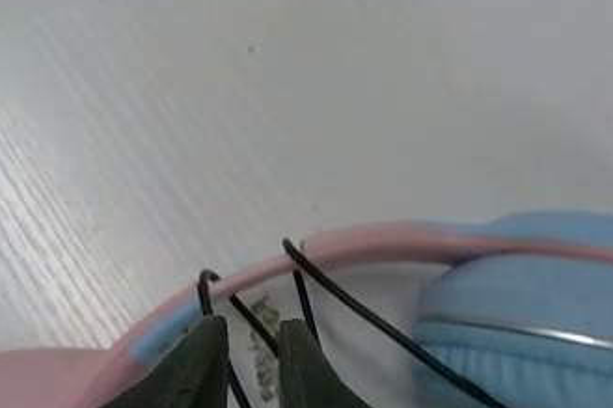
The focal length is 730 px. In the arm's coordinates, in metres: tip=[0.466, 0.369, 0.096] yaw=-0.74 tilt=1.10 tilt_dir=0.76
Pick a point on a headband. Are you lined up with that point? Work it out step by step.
Headband: pixel (394, 244)
Spot straight below the gripper: (225, 359)
Error right in the image ~ 0.045 m
Error up in the image ~ 0.031 m
Image right, in the arm's axes = (cos(yaw), sin(yaw)) = (cos(-0.74), sin(-0.74)) = (0.738, -0.674)
Image up, in the arm's axes = (-sin(yaw), cos(yaw)) = (0.674, 0.738)
Move = error right * image right + error up * image up = 0.045 * (0.738, -0.674) + 0.031 * (0.674, 0.738) = (0.054, -0.007) m
Target = tip + move = (0.466, 0.369) + (0.054, -0.007) = (0.520, 0.362) m
Distance to move = sqrt(0.054**2 + (-0.007)**2) = 0.054 m
Lined up (within 0.02 m)? 0.054 >= 0.02, so no
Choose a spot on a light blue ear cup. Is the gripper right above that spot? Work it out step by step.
Light blue ear cup: pixel (589, 340)
Spot straight below the gripper: (225, 359)
Error right in the image ~ 0.078 m
Error up in the image ~ 0.001 m
Image right, in the arm's axes = (cos(yaw), sin(yaw)) = (cos(-0.74), sin(-0.74)) = (0.738, -0.674)
Image up, in the arm's axes = (-sin(yaw), cos(yaw)) = (0.674, 0.738)
Move = error right * image right + error up * image up = 0.078 * (0.738, -0.674) + 0.001 * (0.674, 0.738) = (0.058, -0.052) m
Target = tip + move = (0.466, 0.369) + (0.058, -0.052) = (0.524, 0.317) m
Distance to move = sqrt(0.058**2 + (-0.052)**2) = 0.078 m
Lined up (within 0.02 m)? 0.078 >= 0.02, so no
